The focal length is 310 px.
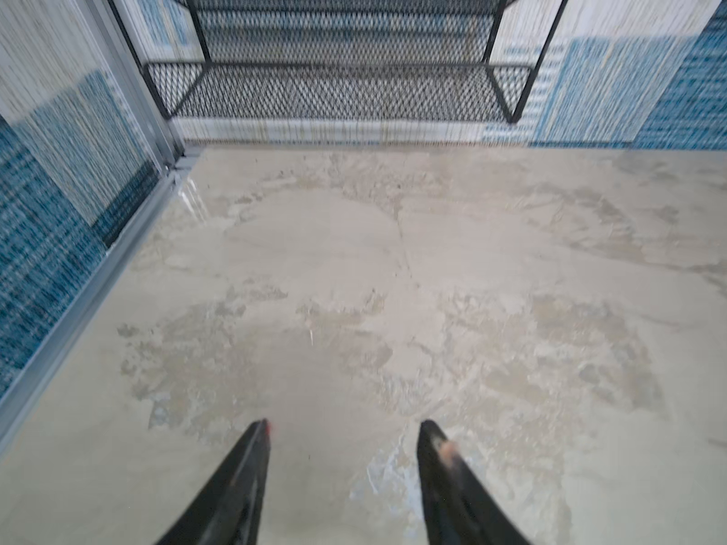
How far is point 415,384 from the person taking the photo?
215 mm

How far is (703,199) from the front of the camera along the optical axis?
0.339 metres

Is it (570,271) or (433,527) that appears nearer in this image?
(433,527)

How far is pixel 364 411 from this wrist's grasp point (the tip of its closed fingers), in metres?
0.115

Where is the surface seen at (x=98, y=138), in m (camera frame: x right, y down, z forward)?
(-0.299, -0.142, 0.322)

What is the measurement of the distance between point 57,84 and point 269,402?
1.143 ft

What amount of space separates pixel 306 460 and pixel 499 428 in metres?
0.121

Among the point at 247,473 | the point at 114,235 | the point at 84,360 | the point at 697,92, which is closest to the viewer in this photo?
the point at 247,473

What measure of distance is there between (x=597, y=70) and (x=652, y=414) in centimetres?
35.6

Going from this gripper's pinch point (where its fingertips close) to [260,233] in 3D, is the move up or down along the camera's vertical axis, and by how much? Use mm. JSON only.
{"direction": "up", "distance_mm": 86}

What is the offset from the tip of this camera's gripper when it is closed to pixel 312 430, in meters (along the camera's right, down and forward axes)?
(-0.026, 0.046, 0.100)

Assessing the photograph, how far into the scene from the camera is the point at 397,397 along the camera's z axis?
210 millimetres

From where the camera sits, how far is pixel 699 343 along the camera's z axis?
23.9 centimetres

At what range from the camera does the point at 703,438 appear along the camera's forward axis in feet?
0.660

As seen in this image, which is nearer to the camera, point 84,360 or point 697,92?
point 84,360

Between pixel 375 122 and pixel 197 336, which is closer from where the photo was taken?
pixel 197 336

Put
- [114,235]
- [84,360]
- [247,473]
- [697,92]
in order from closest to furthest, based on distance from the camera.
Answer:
[247,473] < [84,360] < [114,235] < [697,92]

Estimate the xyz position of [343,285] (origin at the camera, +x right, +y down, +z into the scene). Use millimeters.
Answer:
(-18, 10, 265)

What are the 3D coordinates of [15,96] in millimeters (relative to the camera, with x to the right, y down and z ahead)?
(-297, -141, 237)

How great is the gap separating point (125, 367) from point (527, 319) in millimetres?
306

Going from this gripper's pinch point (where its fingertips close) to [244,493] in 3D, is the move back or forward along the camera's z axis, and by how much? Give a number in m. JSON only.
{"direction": "back", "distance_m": 0.023}

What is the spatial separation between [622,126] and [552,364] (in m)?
0.364

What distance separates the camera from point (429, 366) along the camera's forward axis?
22.3 centimetres

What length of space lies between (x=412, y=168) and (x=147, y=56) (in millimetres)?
333

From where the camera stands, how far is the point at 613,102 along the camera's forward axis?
0.393m

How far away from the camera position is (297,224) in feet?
1.020

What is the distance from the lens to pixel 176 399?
0.670 ft
